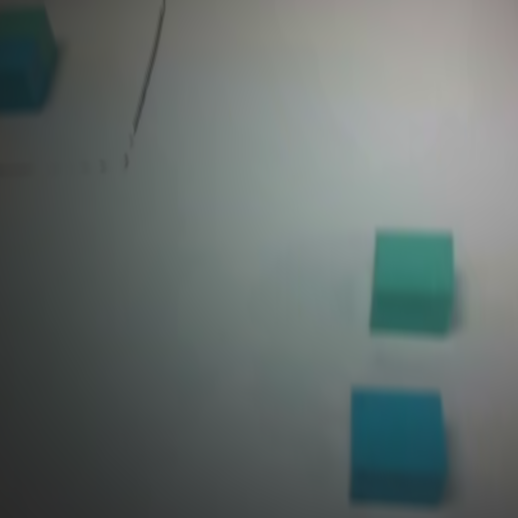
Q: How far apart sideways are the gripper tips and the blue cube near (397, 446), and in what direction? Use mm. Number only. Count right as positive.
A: +100
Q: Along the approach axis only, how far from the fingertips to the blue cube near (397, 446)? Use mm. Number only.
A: 197
